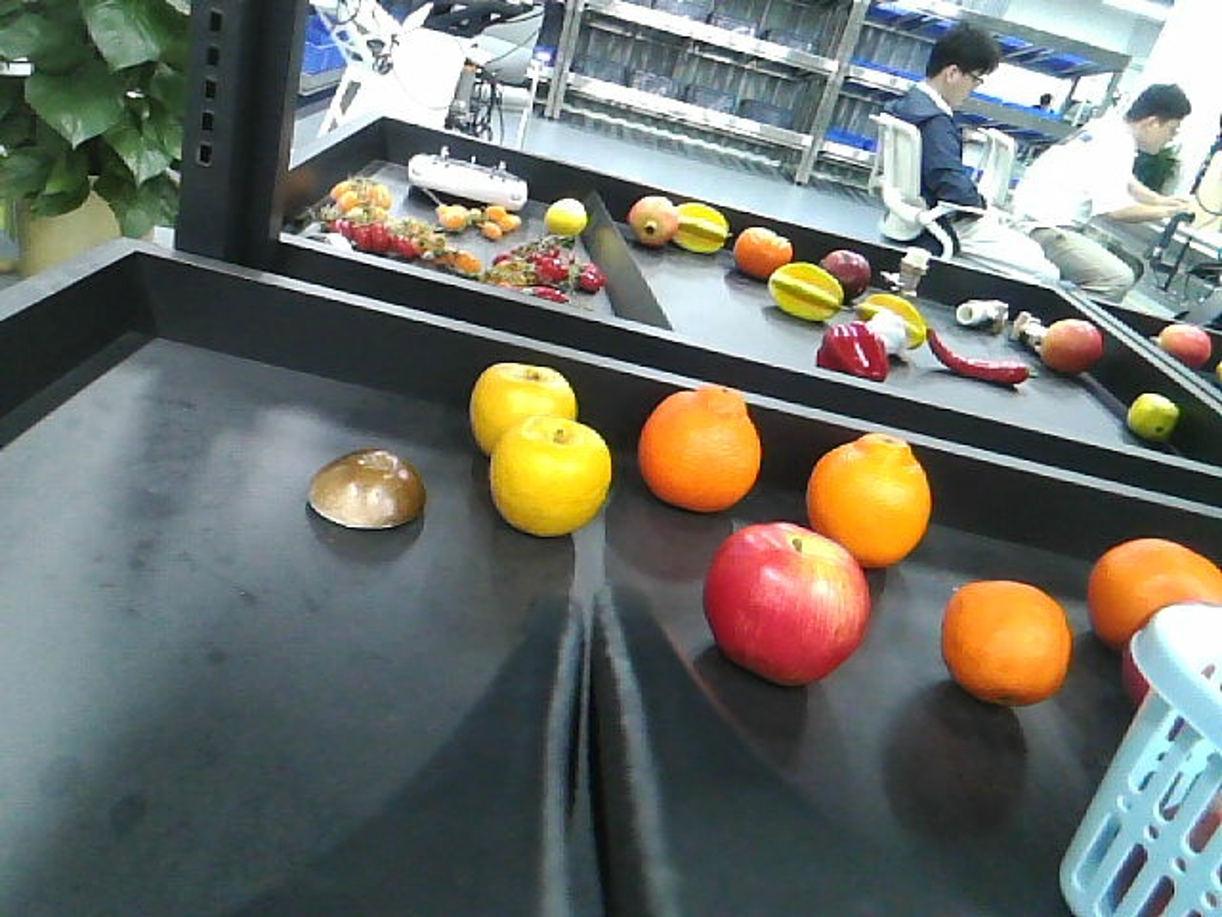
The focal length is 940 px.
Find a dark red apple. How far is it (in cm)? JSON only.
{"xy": [1072, 348], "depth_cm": 132.7}
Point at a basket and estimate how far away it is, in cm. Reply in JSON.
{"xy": [1142, 858], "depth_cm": 41.6}
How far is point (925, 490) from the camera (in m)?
0.70
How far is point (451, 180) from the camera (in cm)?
132.4
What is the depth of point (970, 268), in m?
1.54
